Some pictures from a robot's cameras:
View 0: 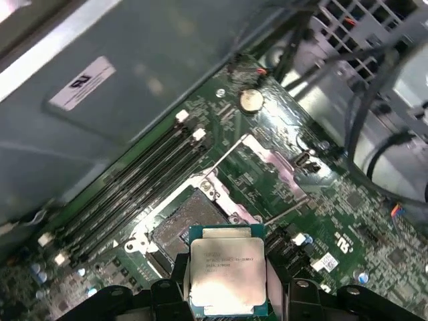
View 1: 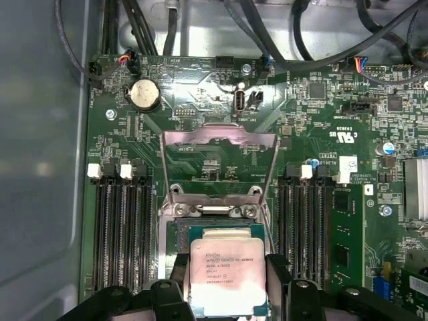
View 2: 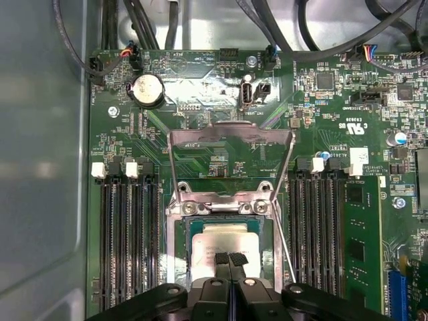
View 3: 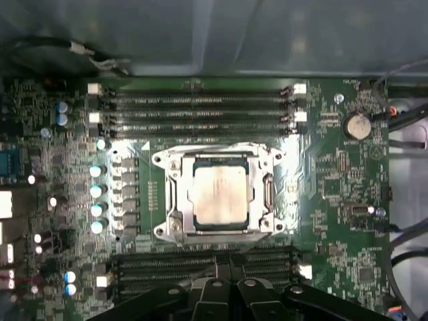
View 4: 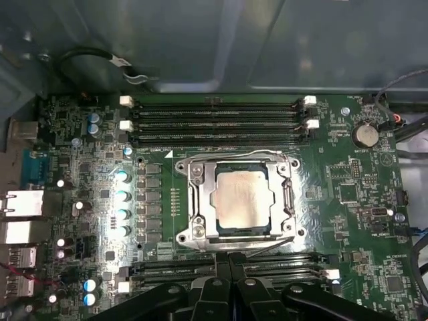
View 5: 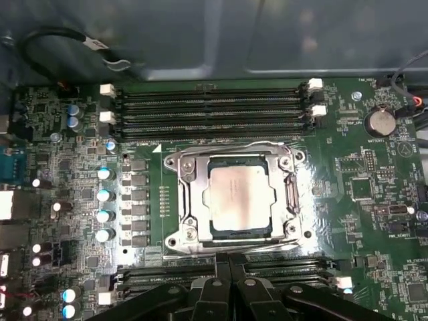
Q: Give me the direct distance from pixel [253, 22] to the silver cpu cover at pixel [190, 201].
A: approximately 5 in
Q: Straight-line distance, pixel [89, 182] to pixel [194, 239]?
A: approximately 3 in
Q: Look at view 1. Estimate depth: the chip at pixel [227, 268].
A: approximately 6 in
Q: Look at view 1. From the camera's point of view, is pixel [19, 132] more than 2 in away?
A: yes
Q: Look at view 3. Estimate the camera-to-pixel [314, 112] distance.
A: approximately 8 in
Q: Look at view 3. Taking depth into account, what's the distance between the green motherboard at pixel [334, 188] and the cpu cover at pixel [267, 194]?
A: approximately 2 in
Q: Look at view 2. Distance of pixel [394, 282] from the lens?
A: approximately 7 in
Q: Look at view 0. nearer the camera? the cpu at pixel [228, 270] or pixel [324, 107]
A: the cpu at pixel [228, 270]
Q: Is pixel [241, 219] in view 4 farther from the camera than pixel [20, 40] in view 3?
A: yes
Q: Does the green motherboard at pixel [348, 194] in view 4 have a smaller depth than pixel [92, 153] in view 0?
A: no
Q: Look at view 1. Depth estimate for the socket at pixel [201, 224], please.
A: approximately 6 in
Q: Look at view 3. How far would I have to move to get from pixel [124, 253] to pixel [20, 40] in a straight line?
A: approximately 6 in
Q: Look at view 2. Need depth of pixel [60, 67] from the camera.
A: approximately 6 in
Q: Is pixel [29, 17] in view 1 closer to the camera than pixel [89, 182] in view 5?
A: yes
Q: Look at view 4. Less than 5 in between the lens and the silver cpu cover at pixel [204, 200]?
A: no
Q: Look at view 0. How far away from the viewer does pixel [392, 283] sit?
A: approximately 9 in
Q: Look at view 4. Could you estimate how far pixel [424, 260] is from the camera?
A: approximately 9 in
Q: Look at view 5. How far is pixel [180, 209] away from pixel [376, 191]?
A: approximately 6 in
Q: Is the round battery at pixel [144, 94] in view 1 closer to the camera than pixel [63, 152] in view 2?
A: no
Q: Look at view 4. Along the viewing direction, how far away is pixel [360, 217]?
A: approximately 9 in
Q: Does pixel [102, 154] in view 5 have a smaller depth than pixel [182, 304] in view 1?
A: no
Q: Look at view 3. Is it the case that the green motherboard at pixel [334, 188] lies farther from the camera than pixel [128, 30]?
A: yes
